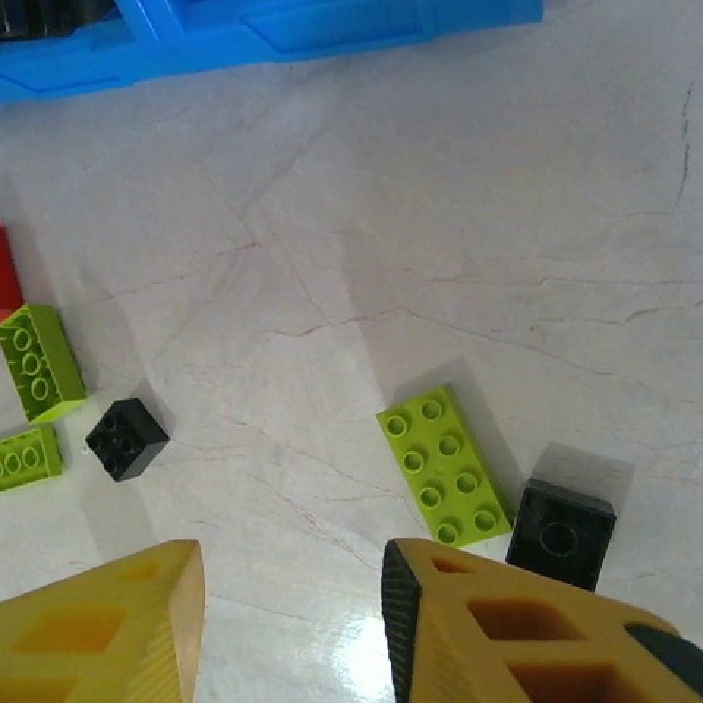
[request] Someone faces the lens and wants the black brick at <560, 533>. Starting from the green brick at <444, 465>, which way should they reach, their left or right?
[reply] Left.
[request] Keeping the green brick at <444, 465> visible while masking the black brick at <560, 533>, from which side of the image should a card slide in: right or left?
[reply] Right.
